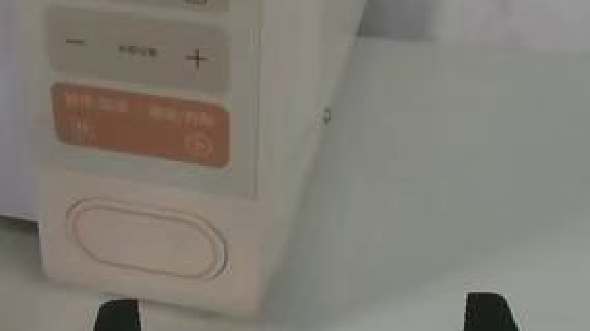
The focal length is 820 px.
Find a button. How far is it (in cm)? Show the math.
Pixel: (125, 236)
Endpoints: (68, 226), (223, 253)
Span in the image = √((223 − 68)² + (253 − 226)²) = 157 px
Physical span ≈ 5.5 cm
Depth = focal length × physical span / span in the image = 820 × 5.5 / 157 = 28.7 cm
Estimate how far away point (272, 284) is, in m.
0.319
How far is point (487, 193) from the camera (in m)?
0.376
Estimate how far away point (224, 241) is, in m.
0.270
